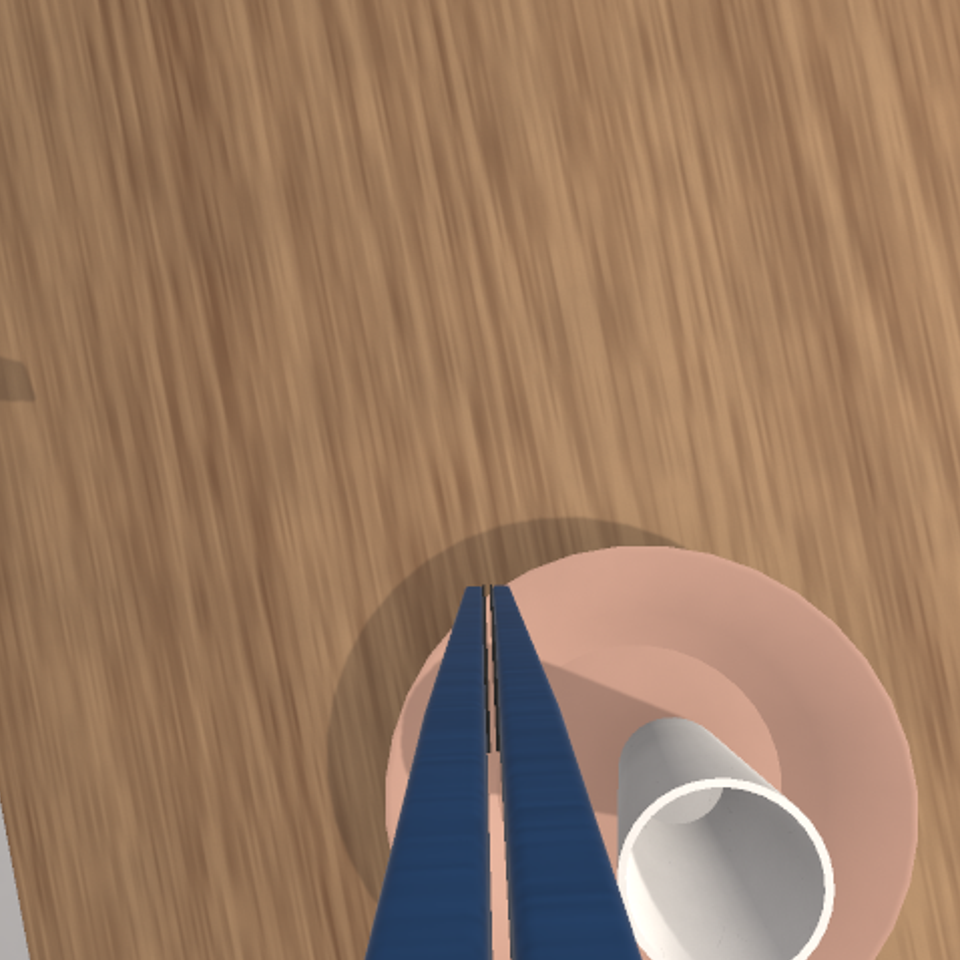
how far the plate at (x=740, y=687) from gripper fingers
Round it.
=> 20 centimeters
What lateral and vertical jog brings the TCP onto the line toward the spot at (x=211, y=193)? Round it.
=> Left 13 centimeters / up 12 centimeters
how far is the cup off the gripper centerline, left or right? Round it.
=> Right 10 centimeters
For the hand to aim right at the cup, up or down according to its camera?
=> Down
